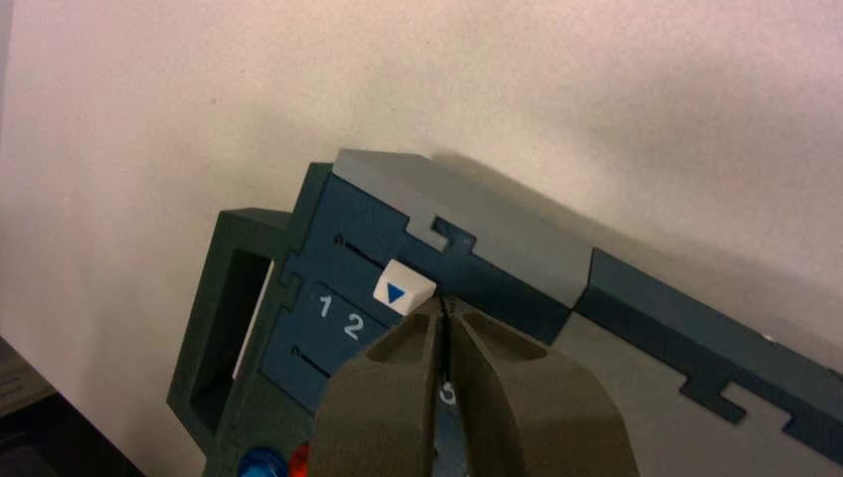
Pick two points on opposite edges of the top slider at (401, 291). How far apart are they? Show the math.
Real size ≈ 1.5 cm
Edges: (392, 308), (415, 271)
Size in pixels = √((415 − 392)² + (308 − 271)²) = 44 px
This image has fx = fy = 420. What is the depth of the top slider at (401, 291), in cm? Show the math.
Depth = focal length × real size / size in pixels = 420 × 1.5 / 44 = 14.3 cm
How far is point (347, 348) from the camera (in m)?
0.170
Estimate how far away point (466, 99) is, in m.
0.226
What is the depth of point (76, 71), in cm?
35.4
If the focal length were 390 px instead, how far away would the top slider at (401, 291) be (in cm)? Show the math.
Depth = focal length × real size / size in pixels = 390 × 1.5 / 44 = 13.3 cm
